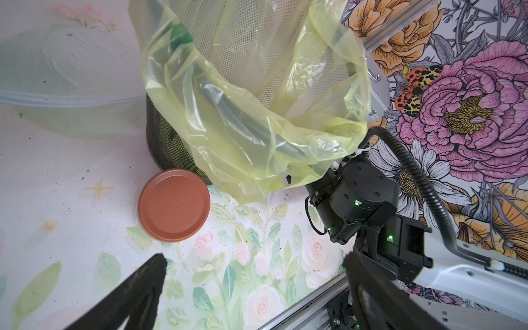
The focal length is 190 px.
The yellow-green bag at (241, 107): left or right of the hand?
Left.
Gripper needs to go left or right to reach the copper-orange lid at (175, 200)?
Left.
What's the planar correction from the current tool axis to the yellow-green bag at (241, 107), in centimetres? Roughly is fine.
1 centimetre left; 7 centimetres up.
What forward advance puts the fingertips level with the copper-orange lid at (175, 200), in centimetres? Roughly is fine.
Around 11 centimetres.
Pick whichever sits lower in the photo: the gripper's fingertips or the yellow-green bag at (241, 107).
In the photo, the gripper's fingertips appear lower than the yellow-green bag at (241, 107).
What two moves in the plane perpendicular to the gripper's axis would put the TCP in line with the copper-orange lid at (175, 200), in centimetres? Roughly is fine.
10 centimetres left; 5 centimetres down.
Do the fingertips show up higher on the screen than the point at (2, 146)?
No.
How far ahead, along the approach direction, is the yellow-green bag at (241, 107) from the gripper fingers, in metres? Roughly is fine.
Around 0.05 metres.
